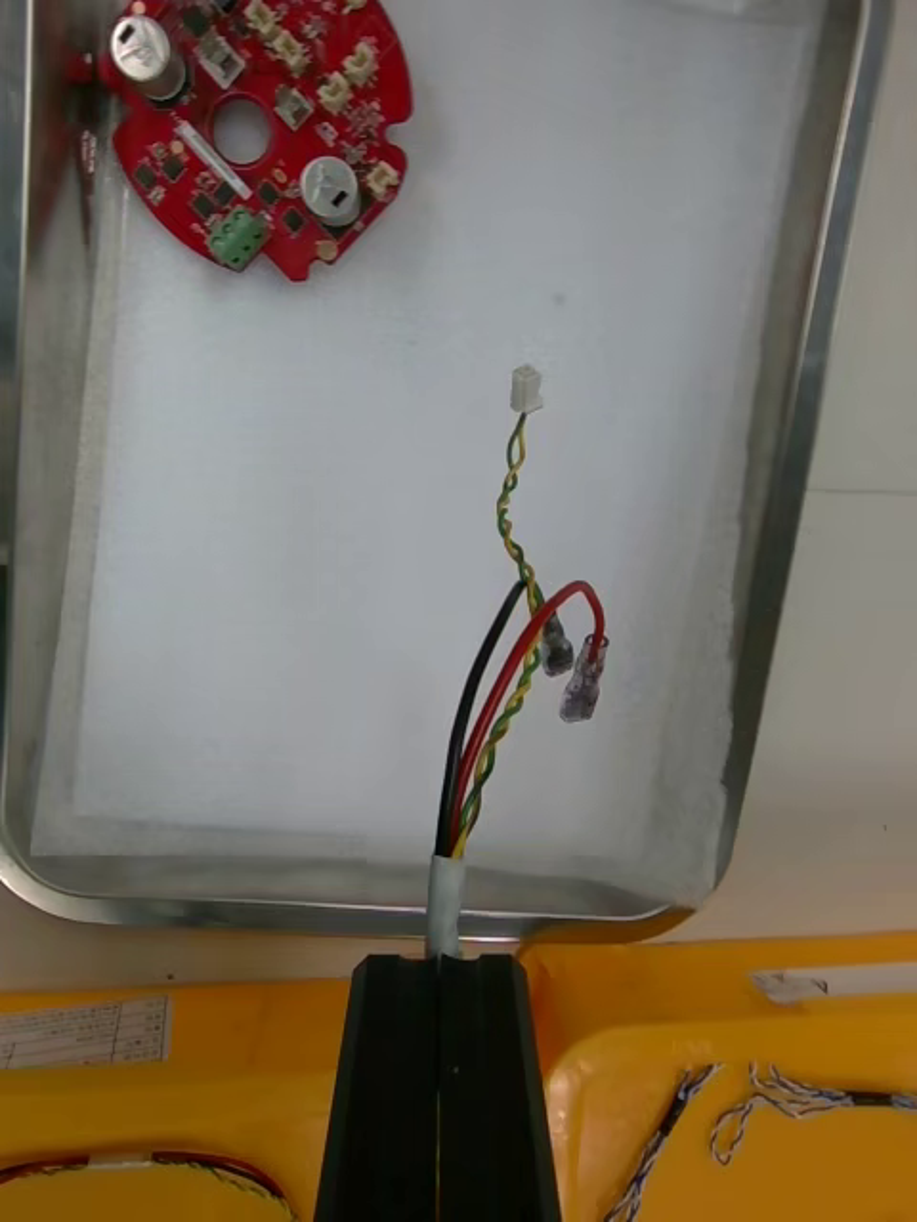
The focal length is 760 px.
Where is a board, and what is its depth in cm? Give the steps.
Position in the image: (251, 136)
Edges: (115, 140), (388, 140)
Size in pixels = 388 − 115 = 273 px
Physical size ≈ 8.4 cm
Depth = focal length × physical size / size in pixels = 760 × 8.4 / 273 = 23.4 cm
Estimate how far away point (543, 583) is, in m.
0.273
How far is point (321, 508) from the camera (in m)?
0.257
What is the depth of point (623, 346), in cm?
26.1
